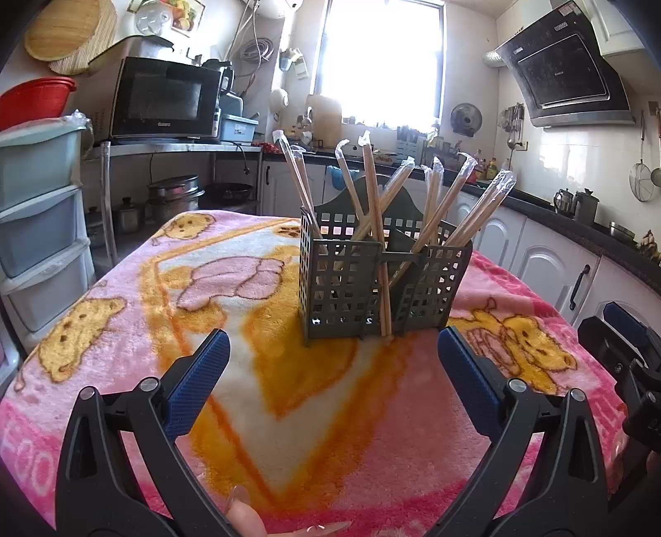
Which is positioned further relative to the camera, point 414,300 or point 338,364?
point 414,300

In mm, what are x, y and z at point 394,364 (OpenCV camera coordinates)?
(63, 98, 227)

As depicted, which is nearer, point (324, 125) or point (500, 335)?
point (500, 335)

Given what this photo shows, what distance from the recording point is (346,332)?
255mm

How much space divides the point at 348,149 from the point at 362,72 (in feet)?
2.555

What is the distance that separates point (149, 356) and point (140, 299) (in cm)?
11.2

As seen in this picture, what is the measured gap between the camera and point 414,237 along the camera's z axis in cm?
30.7

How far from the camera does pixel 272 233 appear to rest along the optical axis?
1.790ft

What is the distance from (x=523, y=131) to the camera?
1292mm

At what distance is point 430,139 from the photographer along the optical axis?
177.1 cm

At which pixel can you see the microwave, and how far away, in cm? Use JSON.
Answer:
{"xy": [165, 101], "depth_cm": 54.9}

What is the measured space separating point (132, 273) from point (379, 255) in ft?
1.180

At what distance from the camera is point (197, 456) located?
0.116 m

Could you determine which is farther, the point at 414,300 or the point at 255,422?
the point at 414,300

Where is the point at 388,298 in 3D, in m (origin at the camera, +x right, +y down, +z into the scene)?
(0.058, 0.035, 0.248)

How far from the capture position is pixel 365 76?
178.8 cm

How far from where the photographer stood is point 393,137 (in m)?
1.875

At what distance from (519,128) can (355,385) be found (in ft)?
6.991
